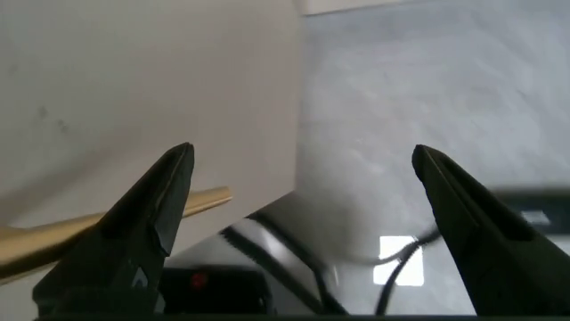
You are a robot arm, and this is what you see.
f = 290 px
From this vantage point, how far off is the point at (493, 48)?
approx. 0.682 meters
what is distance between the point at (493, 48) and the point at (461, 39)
approx. 0.074 meters
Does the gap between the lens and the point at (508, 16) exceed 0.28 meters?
yep
